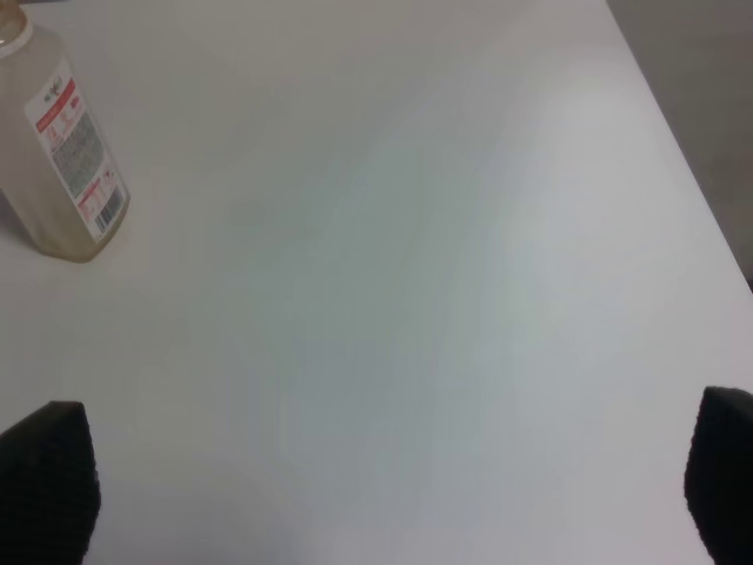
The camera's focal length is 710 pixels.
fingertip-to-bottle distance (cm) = 32.6
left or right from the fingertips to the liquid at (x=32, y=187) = left
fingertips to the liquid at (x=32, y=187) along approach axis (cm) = 27.3
